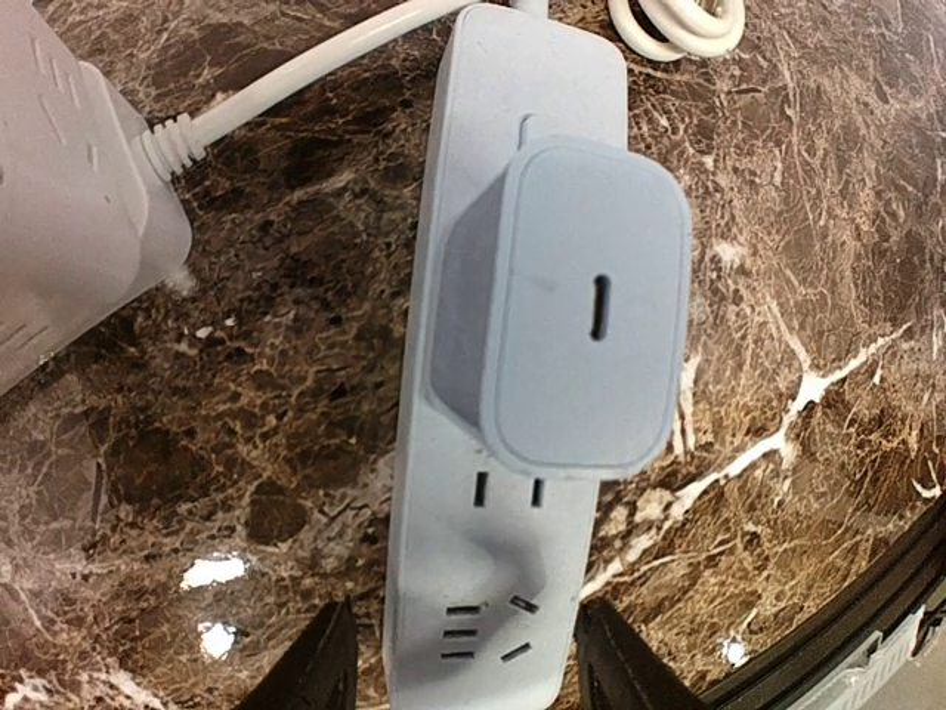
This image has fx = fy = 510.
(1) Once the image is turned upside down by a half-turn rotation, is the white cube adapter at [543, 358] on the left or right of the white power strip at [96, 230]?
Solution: Left
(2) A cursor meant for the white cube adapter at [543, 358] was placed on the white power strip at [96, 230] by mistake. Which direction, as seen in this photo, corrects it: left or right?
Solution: Right
